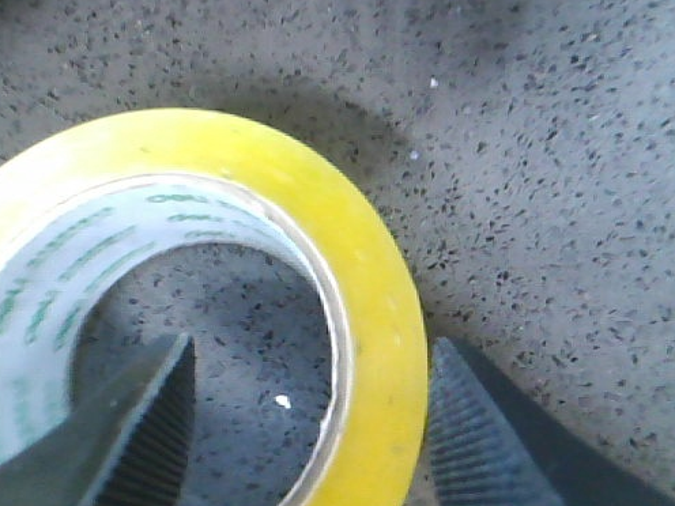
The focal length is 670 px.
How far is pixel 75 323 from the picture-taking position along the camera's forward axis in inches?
7.66

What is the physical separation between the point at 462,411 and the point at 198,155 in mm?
96

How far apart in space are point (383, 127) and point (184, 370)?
4.98 inches

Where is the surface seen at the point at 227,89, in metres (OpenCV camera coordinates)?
(-0.036, -0.054, 0.218)

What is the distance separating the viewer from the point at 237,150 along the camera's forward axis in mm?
158

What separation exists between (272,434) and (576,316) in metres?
0.091

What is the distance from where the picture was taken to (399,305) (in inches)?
5.82

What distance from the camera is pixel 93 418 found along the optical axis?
88 millimetres

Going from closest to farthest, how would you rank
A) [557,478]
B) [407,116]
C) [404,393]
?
[557,478] < [404,393] < [407,116]

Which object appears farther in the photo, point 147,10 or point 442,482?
point 147,10

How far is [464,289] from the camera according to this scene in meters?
0.196

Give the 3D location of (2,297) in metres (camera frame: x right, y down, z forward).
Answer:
(-0.079, 0.010, 0.157)

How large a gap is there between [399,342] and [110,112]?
0.435ft

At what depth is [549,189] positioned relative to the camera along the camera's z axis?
0.201m

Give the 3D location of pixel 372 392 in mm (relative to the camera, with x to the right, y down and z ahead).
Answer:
(7, 29, 143)

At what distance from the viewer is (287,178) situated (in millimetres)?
155

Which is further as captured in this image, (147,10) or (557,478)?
(147,10)

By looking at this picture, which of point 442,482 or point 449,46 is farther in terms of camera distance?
point 449,46

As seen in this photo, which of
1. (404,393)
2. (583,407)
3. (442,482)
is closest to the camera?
(442,482)

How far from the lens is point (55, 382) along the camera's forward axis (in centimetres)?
18.6

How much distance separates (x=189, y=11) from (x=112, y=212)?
96 mm

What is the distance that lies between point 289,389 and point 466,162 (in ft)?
0.283

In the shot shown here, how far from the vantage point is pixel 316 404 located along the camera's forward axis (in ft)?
0.626
